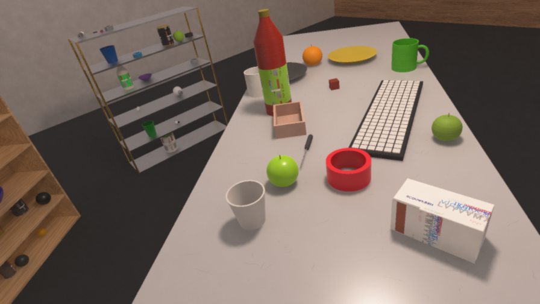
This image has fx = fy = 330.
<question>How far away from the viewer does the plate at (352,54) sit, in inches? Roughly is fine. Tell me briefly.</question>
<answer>From where the picture was taken, the plate at (352,54) is about 55 inches away.</answer>
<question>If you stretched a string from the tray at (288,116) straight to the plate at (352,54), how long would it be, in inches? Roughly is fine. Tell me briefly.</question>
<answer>The distance from the tray at (288,116) to the plate at (352,54) is 22 inches.</answer>
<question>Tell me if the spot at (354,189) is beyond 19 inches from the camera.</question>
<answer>Yes</answer>
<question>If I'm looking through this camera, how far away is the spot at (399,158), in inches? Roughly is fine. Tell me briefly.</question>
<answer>The distance from the camera to the spot at (399,158) is 30 inches.</answer>
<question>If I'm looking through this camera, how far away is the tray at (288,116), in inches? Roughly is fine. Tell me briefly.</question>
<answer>The tray at (288,116) appears at a camera distance of 40 inches.</answer>
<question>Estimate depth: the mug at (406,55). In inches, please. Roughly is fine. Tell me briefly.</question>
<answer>The mug at (406,55) lies at roughly 44 inches from the camera.</answer>
